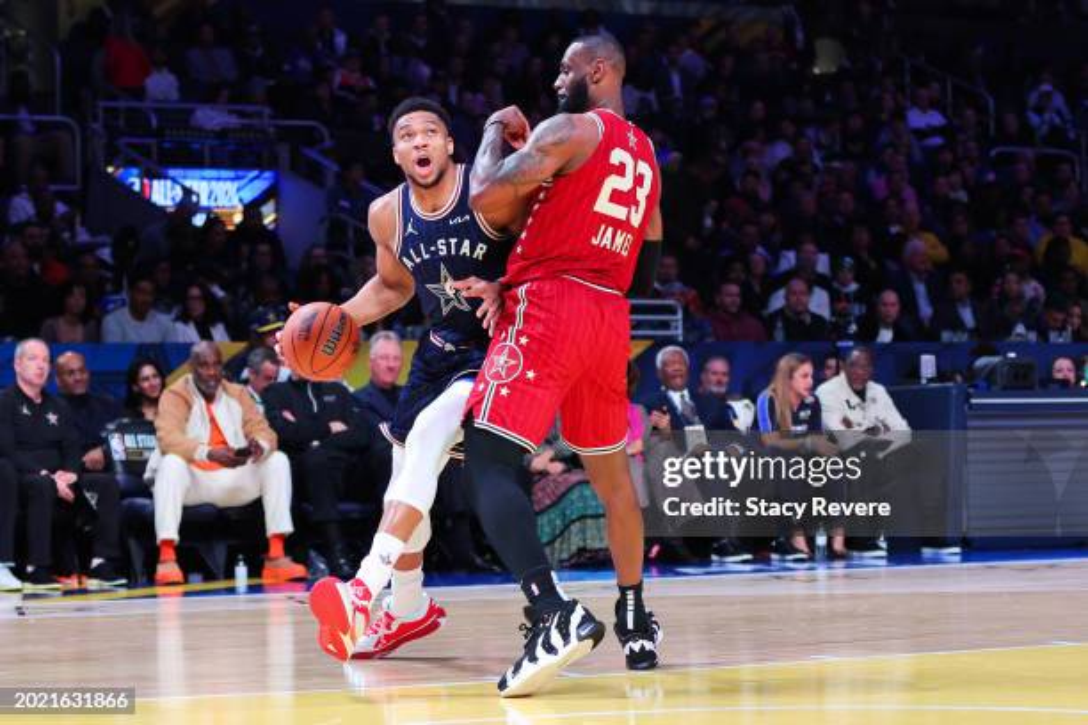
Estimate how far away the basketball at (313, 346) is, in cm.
583.6
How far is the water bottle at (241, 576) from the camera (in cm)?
966.4
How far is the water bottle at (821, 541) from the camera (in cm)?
1089.1
